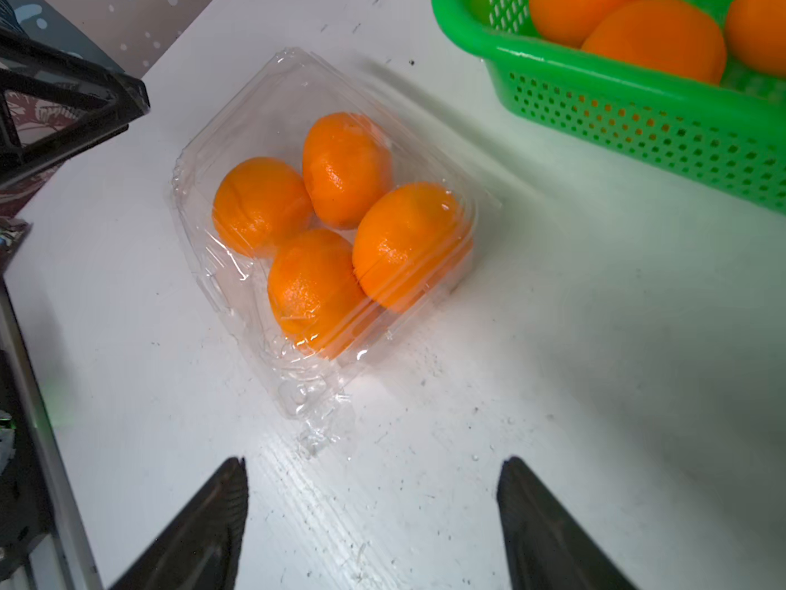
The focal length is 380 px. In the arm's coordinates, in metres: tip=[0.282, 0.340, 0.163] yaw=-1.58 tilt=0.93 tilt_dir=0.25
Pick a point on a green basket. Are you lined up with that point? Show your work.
Green basket: at (760, 136)
Where the gripper would land if lowered vertically: (455, 459)
Gap right in the image ≈ 0.144 m
Gap up in the image ≈ 0.115 m
Image right, in the arm's axes = (cos(yaw), sin(yaw)) = (cos(-1.58), sin(-1.58)) = (-0.009, -1.000)
Image up, in the arm's axes = (-sin(yaw), cos(yaw)) = (1.000, -0.009)
Move = gap right × image right + gap up × image up = 0.144 × (-0.009, -1.000) + 0.115 × (1.000, -0.009) = (0.114, -0.145) m
Goal = tip + move = (0.282, 0.340) + (0.114, -0.145) = (0.396, 0.195) m
Length of the move = √(0.114² + (-0.145)²) = 0.184 m
Lined up (within 0.02 m)? 0.184 ≥ 0.02, so no
